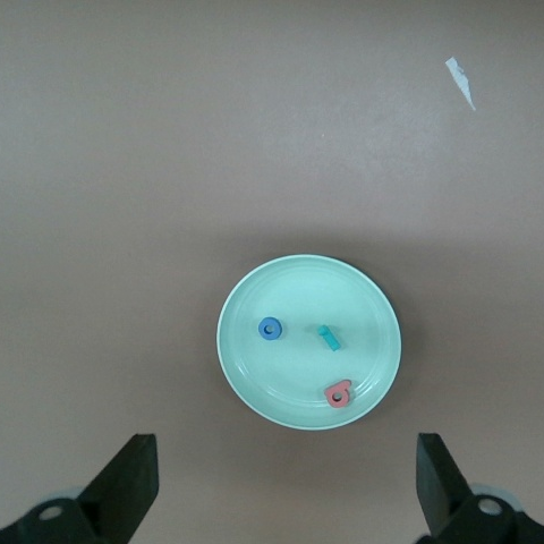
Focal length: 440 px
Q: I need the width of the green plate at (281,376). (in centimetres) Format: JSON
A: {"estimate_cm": 19.7}
